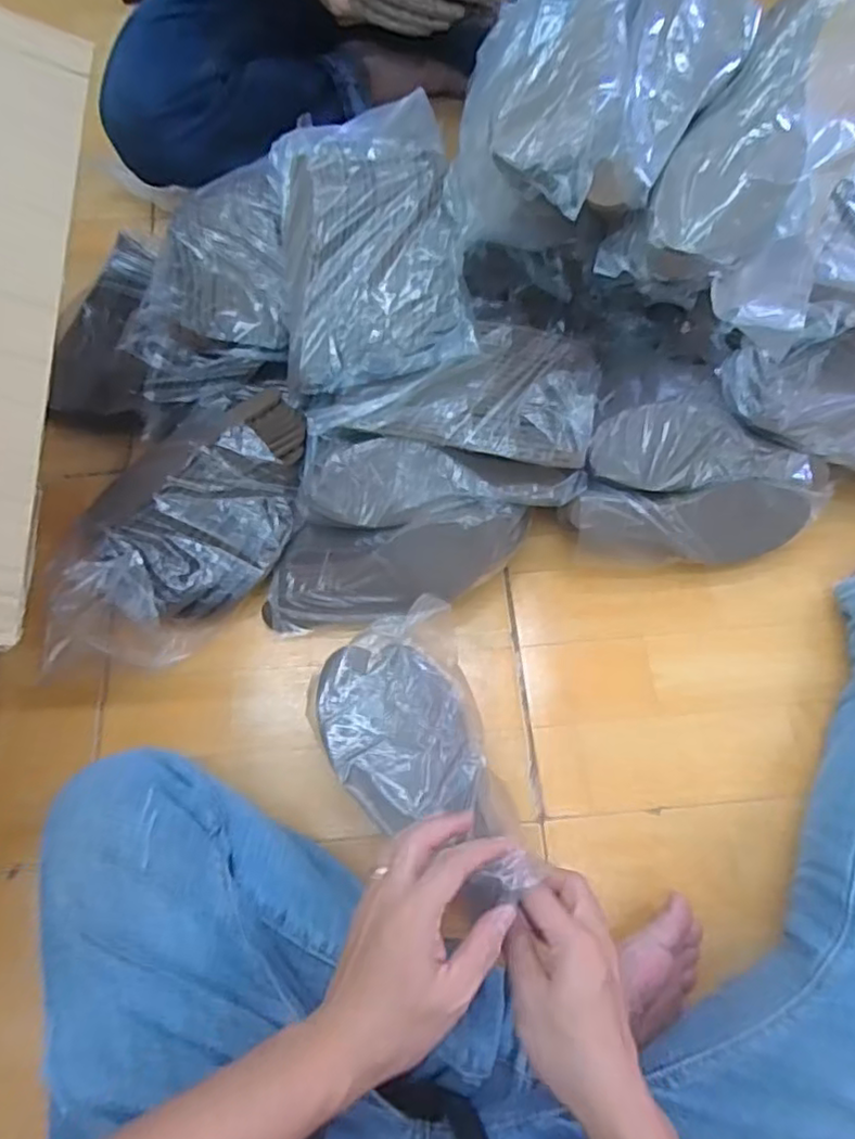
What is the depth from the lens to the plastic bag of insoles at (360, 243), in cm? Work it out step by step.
Edges: (354, 118), (397, 379)
True size across the view ≈ 25.1 cm
Apparent size = √((397 − 354)² + (379 − 118)²) = 265 px
Focal length ≈ 690 px
Depth = focal length × true size ÷ apparent size = 690 × 25.1 ÷ 265 = 65.4 cm
